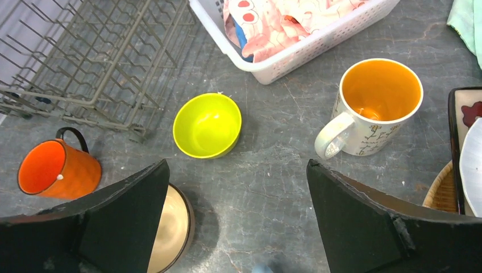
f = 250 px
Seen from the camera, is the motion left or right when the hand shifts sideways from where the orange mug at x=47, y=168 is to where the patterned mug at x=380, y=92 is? right
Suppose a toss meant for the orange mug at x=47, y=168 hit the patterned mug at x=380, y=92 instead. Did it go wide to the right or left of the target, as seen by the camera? right
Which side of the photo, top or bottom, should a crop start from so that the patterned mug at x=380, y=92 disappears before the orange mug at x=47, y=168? top
